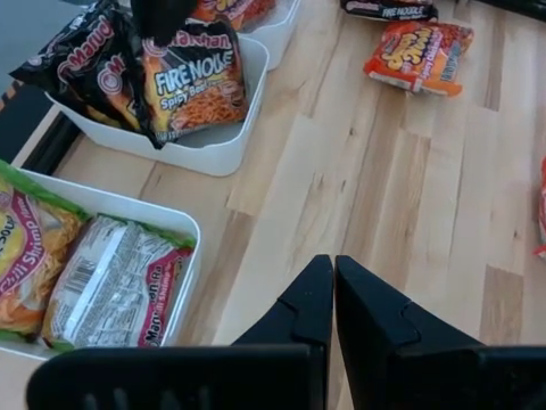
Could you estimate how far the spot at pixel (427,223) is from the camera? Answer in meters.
Roughly 0.421 m from the viewpoint.

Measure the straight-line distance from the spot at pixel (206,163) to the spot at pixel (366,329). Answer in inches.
I'd say 13.7 in.

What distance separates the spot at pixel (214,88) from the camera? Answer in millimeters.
The camera is 392 mm from the spot at pixel (214,88).

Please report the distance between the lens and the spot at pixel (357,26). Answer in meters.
0.541 m or so.

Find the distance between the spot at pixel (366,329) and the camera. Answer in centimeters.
About 7.0 cm.

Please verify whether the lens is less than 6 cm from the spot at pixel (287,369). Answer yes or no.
Yes

